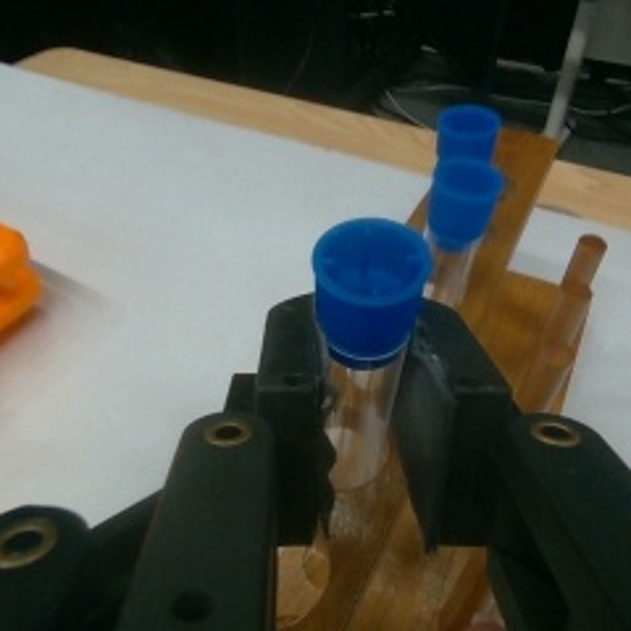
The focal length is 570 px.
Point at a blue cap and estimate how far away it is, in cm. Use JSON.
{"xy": [369, 258], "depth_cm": 7.2}
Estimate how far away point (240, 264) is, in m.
0.311
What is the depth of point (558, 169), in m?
0.405
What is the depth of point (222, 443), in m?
0.066
